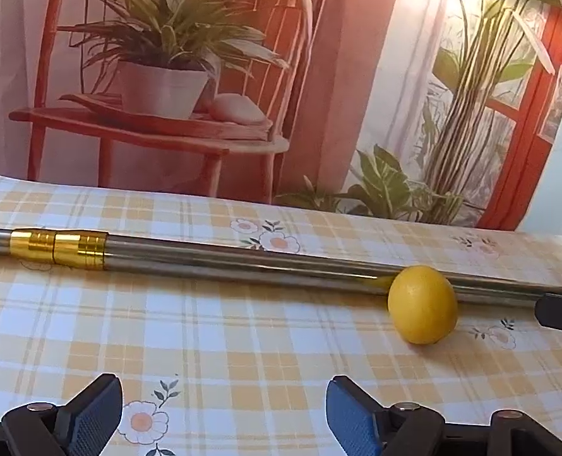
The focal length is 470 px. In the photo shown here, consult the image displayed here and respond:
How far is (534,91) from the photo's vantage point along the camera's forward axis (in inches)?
29.25

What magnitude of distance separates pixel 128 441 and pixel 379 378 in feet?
0.589

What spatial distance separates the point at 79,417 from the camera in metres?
0.097

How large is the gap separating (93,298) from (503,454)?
1.012 ft

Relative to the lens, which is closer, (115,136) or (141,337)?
(141,337)

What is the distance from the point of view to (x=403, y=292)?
1.154ft

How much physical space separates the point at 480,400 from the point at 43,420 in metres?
0.328

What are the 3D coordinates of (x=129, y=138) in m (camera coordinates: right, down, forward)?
(-0.246, -0.151, 0.743)

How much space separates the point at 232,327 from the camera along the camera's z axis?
1.101 ft

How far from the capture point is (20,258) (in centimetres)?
33.9

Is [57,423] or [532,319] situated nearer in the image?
[57,423]

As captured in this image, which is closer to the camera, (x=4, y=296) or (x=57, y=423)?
(x=57, y=423)

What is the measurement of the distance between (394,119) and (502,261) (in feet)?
1.099

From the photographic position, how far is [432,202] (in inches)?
33.37

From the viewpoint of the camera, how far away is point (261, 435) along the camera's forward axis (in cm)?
26.3

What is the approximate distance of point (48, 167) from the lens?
2.462 ft

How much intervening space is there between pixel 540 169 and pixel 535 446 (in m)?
0.887

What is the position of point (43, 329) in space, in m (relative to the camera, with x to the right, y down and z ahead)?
(-0.161, 0.068, 0.287)

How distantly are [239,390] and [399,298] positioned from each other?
14.3 centimetres

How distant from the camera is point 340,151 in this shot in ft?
2.620

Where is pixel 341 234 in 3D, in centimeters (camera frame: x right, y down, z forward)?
(6.3, 0.6, 49.4)

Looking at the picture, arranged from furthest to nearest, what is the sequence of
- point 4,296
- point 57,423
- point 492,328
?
point 492,328 → point 4,296 → point 57,423

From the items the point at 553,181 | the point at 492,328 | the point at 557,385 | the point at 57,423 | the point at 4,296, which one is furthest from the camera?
the point at 553,181
